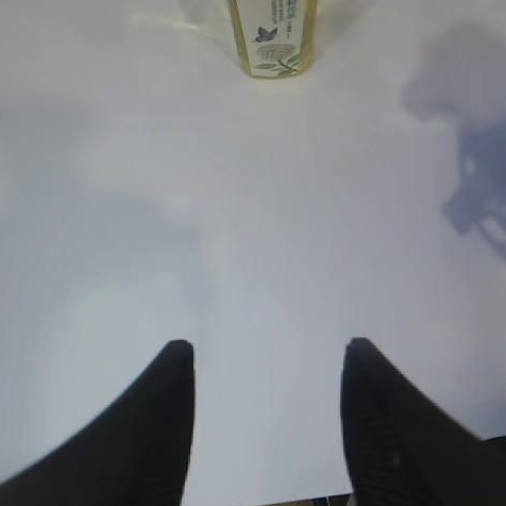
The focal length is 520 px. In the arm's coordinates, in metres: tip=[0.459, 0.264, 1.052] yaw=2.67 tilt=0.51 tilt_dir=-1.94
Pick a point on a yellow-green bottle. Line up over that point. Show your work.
Yellow-green bottle: pixel (272, 29)
Spot straight below the gripper: (281, 330)
Offset right in the image ≈ -0.006 m
Offset up in the image ≈ 0.203 m
Image right, in the arm's axes = (cos(yaw), sin(yaw)) = (cos(2.67), sin(2.67)) = (-0.891, 0.454)
Image up, in the arm's axes = (-sin(yaw), cos(yaw)) = (-0.454, -0.891)
Move = offset right · image right + offset up · image up = -0.006 · (-0.891, 0.454) + 0.203 · (-0.454, -0.891) = (-0.087, -0.184) m
New position = tip + move = (0.459, 0.264) + (-0.087, -0.184) = (0.372, 0.080) m
Distance to move = √((-0.087)² + (-0.184)²) = 0.204 m
Already lined up (within 0.02 m)? 0.204 ≥ 0.02, so no
